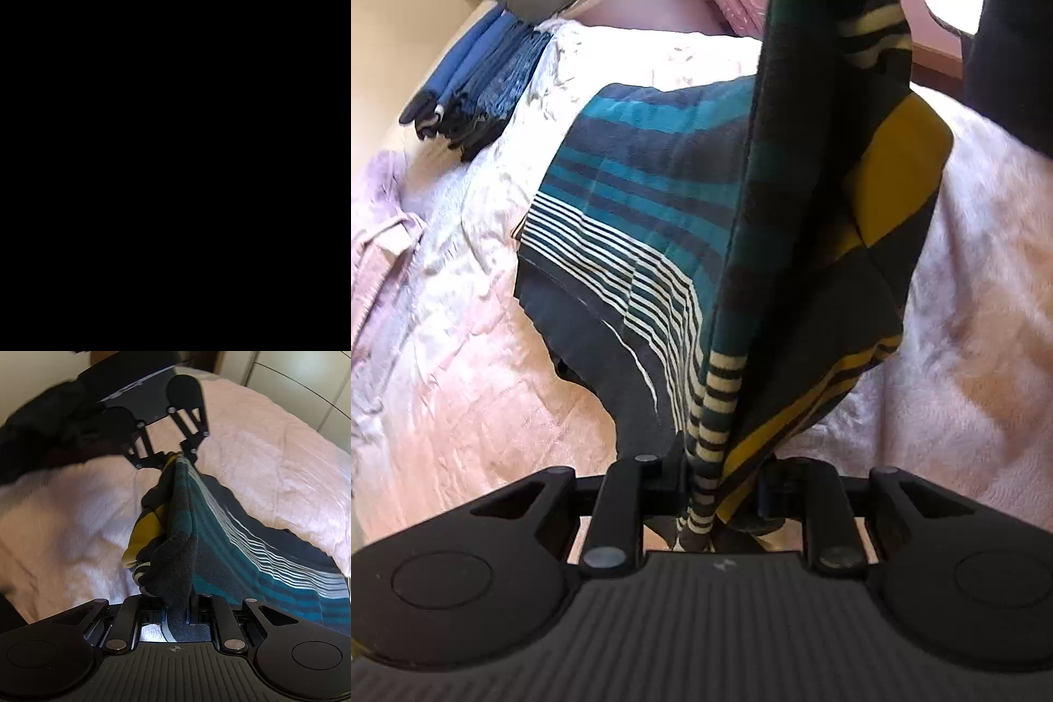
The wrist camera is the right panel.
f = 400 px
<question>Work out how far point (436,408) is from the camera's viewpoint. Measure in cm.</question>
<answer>62 cm</answer>
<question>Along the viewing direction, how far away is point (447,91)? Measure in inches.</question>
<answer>24 in</answer>
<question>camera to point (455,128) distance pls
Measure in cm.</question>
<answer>70 cm</answer>
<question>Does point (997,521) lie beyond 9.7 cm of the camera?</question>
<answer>no</answer>
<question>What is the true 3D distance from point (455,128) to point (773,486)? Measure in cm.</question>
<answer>102 cm</answer>
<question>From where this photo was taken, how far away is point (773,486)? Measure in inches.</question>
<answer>4 in</answer>
